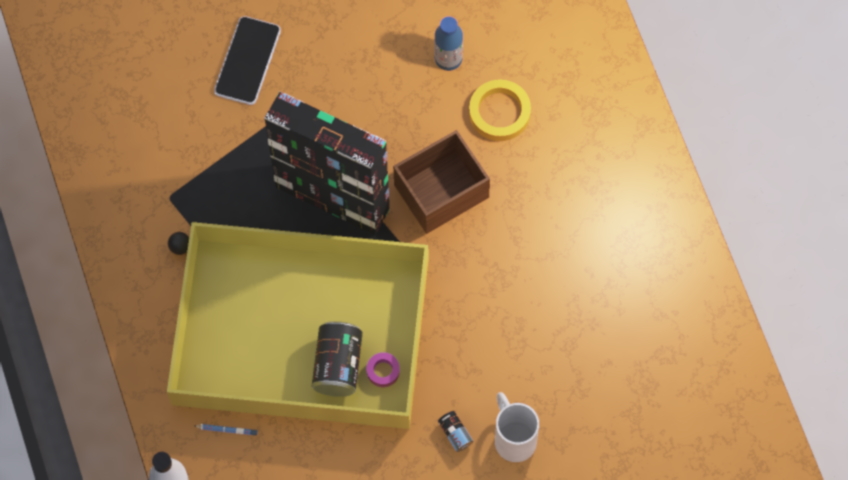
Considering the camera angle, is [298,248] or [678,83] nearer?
[298,248]

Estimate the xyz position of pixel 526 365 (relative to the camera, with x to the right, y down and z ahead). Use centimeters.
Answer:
(17.2, 21.1, 418.6)

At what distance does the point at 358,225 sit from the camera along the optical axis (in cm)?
426.7

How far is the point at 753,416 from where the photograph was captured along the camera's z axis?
4.15m

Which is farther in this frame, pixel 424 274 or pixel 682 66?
pixel 682 66

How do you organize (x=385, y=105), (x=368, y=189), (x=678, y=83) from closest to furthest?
(x=368, y=189) < (x=385, y=105) < (x=678, y=83)

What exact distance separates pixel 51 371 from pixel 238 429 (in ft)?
2.90

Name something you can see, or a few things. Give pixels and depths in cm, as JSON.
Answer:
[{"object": "mug", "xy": [515, 430], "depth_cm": 414.2}]

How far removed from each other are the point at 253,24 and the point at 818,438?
1.39 m

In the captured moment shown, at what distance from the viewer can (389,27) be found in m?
4.41

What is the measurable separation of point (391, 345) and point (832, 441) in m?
1.09

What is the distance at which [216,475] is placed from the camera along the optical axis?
13.524 feet

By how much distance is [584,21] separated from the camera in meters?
4.41

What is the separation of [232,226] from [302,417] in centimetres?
34.3

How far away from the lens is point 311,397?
4165 millimetres

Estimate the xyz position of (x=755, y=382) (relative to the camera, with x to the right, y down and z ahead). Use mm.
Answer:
(554, 238, 4173)

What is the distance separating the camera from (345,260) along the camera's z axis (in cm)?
425.1

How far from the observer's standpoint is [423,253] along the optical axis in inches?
165.65
